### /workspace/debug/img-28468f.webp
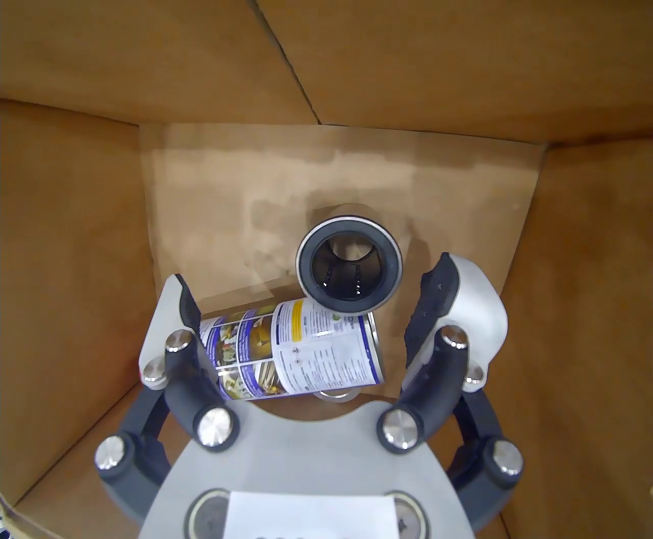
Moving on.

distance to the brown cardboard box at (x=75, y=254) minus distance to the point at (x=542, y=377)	3.6 centimeters
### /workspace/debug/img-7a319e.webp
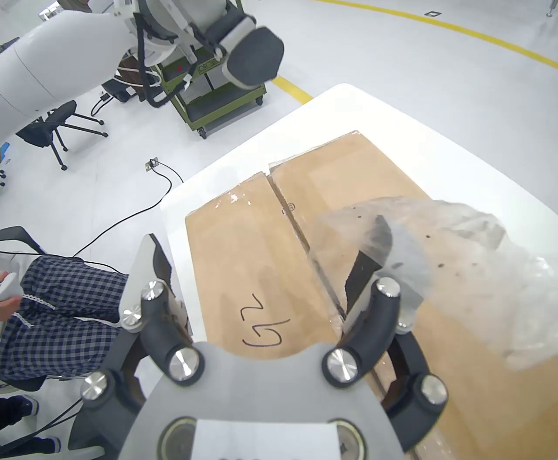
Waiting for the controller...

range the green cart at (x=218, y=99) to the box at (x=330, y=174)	171.9 centimeters
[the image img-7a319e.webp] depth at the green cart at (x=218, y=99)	161.3 centimeters
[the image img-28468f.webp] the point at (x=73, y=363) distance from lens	15.9 centimeters
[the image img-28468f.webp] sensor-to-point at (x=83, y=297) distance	16.6 centimeters
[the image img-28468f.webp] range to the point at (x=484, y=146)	15.0 centimeters
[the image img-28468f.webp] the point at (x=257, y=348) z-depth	15.3 centimeters
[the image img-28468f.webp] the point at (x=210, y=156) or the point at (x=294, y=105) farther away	the point at (x=210, y=156)
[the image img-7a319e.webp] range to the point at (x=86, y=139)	232.3 centimeters
